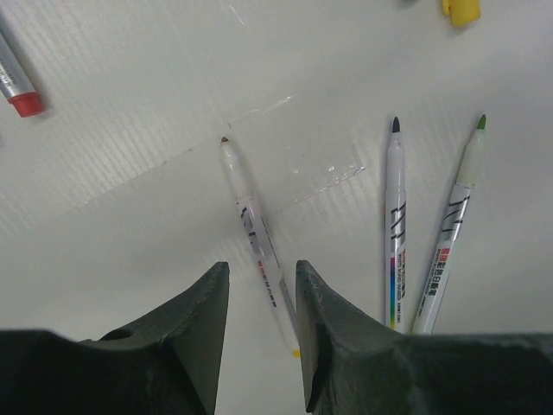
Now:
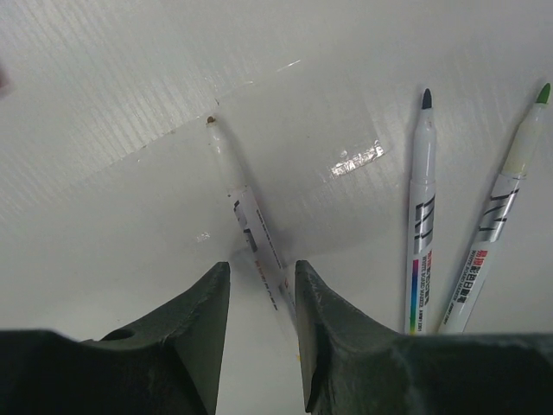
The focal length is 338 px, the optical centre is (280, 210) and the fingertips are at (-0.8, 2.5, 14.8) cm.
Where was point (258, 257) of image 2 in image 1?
[260, 258]
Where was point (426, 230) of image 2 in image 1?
[400, 231]
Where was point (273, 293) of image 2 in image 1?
[273, 291]
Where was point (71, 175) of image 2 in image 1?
[98, 187]
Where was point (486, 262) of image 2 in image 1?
[450, 258]
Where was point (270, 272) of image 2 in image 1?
[270, 272]
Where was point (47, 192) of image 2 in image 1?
[74, 202]
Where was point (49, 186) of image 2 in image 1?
[78, 197]
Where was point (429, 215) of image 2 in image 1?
[402, 219]
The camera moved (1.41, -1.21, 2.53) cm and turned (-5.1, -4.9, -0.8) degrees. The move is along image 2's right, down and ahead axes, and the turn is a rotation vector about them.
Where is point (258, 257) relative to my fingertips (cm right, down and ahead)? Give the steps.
In image 1: (260, 258)
Lens distortion: small
Corrected for the turn = (260, 258) rotated by (5.1, 4.9, 0.8) degrees = (289, 227)
Shift in x = 289 - 258 = 31 px
Pixels from centre = 289 - 280 = 9 px
Depth = (focal length * move right - pixels from centre * move ahead) / shift = (338 * 1.41 - 9 * 2.53) / 31 = (476.58 - 22.77) / 31 = 453.81 / 31 = 14.6 cm
Right of the camera = (x - centre x) * depth / focal length = (258 - 280) * 14.6 / 338 = -1.0 cm
Down from the camera = (y - centre y) * depth / focal length = (257 - 210) * 14.6 / 338 = 2.0 cm
Offset = (right, down, depth) - fingertips = (-1.0, 2.0, 14.6) - (-0.8, 2.5, 14.8) = (-0.2, -0.5, -0.2) cm
Would closing now pinch that exact spot? yes
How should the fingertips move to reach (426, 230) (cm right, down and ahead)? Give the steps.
In image 1: (400, 231)
Lens distortion: small
Corrected for the turn = (400, 231) rotated by (5.1, 4.9, 0.8) degrees = (433, 203)
Shift in y = 203 - 230 = -27 px
Pixels from centre = 203 - 210 = -7 px
Depth = (focal length * move down - pixels from centre * move ahead) / shift = (338 * (-1.21) - (-7) * 2.53) / (-27) = (-408.98 - (-17.71)) / (-27) = -391.27 / (-27) = 14.5 cm
Right of the camera = (x - centre x) * depth / focal length = (426 - 280) * 14.5 / 338 = 6.3 cm
Down from the camera = (y - centre y) * depth / focal length = (230 - 210) * 14.5 / 338 = 0.9 cm
Offset = (right, down, depth) - fingertips = (6.3, 0.9, 14.5) - (-0.8, 2.5, 14.8) = (7.1, -1.6, -0.3) cm
Would closing now pinch that exact spot? no
